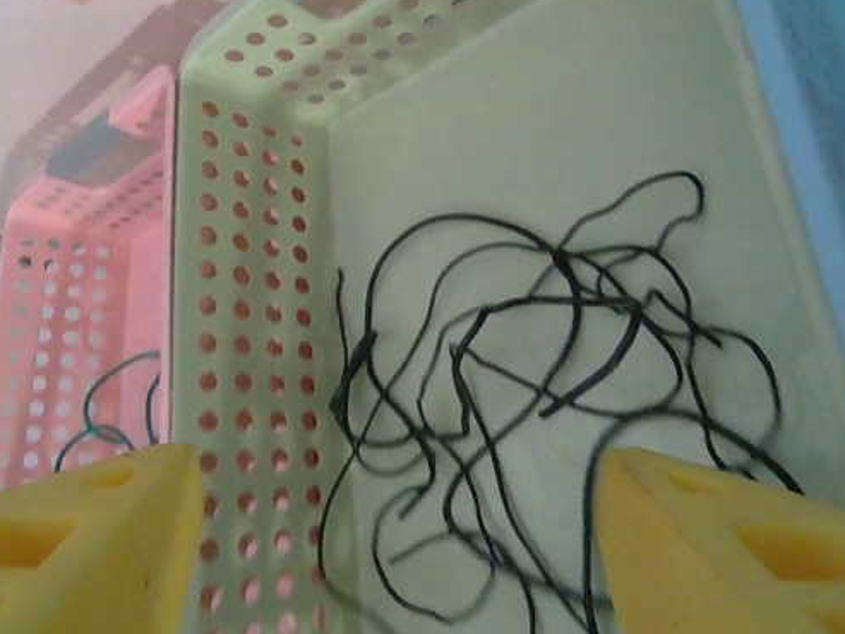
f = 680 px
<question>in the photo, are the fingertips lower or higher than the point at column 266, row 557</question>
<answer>higher</answer>
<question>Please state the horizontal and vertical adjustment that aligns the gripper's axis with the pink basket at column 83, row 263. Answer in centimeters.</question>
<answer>left by 20.6 centimeters / down by 14.0 centimeters</answer>
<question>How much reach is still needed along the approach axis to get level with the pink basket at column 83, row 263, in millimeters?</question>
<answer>approximately 315 millimeters</answer>
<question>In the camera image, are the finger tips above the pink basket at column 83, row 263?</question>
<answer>no</answer>
